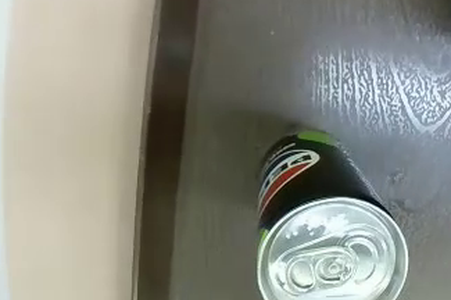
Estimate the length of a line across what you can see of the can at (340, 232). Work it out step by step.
True size ≈ 4.7 cm
Edges: (261, 232), (401, 232)
Size in pixels = 401 − 261 = 140 px
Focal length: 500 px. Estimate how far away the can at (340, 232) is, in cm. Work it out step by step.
Depth = focal length × true size / size in pixels = 500 × 4.7 / 140 = 16.8 cm
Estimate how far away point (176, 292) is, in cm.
29.8
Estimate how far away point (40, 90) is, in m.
0.262
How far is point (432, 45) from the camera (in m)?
0.263
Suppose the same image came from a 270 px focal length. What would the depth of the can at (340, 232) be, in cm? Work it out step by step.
Depth = focal length × true size / size in pixels = 270 × 4.7 / 140 = 9.1 cm
